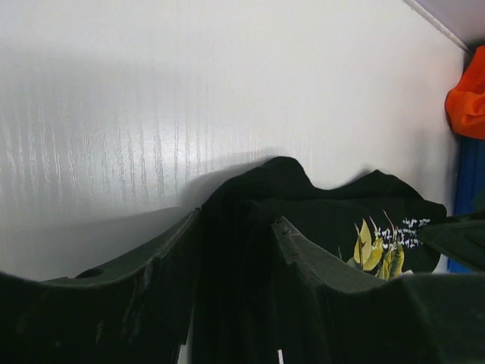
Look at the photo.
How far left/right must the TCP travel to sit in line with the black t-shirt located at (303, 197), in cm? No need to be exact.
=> Right by 5cm.
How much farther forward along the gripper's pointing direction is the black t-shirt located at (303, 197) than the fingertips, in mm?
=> 38mm.
